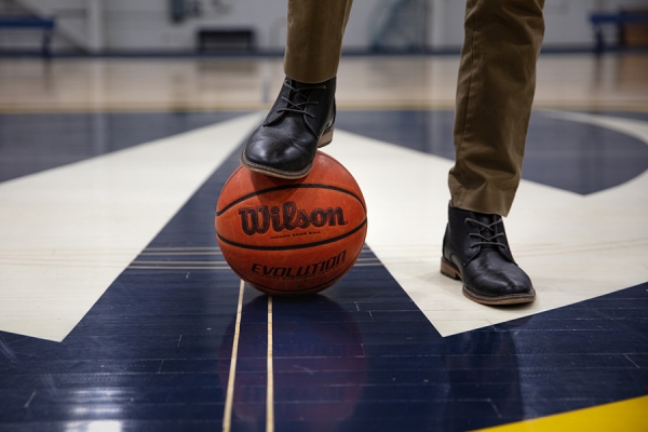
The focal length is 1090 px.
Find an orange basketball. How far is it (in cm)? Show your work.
Pixel: (292, 227)
Opposite edges: (217, 237), (366, 217)
Size in the image = √((366 − 217)² + (237 − 217)²) = 150 px
Physical size ≈ 23.4 cm
Depth = focal length × physical size ÷ size in the image = 1090 × 23.4 ÷ 150 = 170.0 cm
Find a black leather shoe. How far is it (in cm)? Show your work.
Pixel: (293, 131)
Opposite edges: (261, 172), (334, 77)
Size in the image = √((334 − 261)² + (172 − 77)²) = 120 px
Physical size ≈ 18.6 cm
Depth = focal length × physical size ÷ size in the image = 1090 × 18.6 ÷ 120 = 168.9 cm
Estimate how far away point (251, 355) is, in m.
1.539
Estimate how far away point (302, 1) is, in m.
1.650
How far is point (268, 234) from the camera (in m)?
1.685
